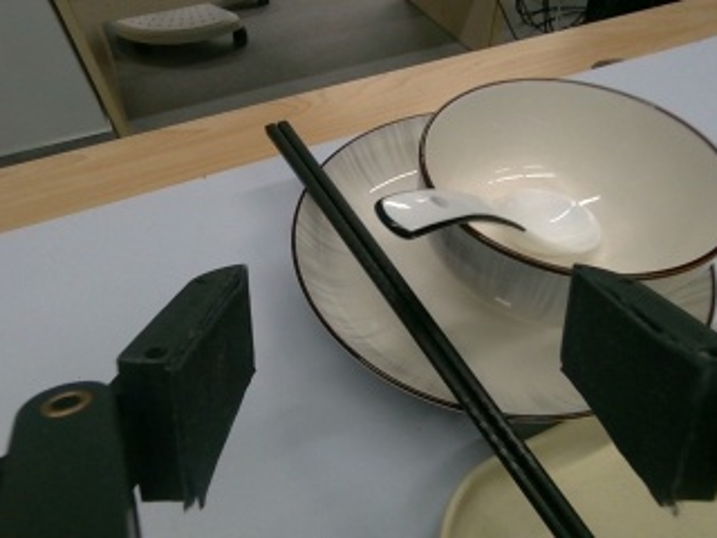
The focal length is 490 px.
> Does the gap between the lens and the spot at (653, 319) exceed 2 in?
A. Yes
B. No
A. Yes
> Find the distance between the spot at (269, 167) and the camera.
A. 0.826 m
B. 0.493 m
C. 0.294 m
C. 0.294 m
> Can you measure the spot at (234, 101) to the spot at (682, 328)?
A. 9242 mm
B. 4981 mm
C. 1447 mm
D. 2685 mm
C. 1447 mm
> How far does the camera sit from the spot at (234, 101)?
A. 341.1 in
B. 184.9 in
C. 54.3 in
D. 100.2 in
C. 54.3 in
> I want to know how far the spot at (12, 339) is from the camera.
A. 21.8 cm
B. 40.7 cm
A. 21.8 cm
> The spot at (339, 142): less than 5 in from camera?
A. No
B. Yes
A. No
